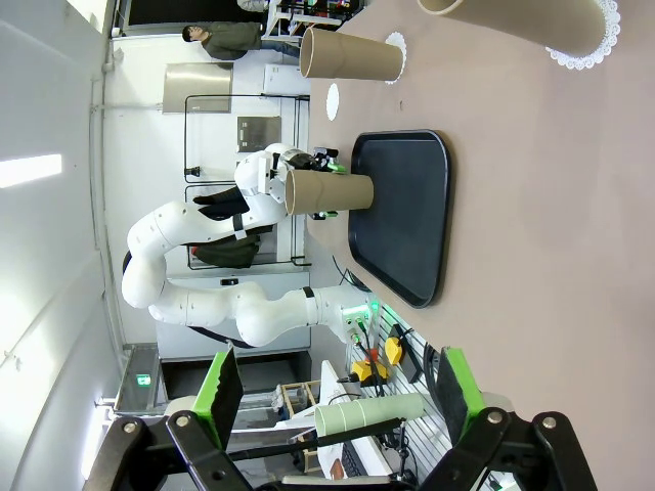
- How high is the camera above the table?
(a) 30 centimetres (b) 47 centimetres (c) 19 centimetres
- a
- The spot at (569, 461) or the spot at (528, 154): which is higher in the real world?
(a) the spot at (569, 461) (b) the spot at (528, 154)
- a
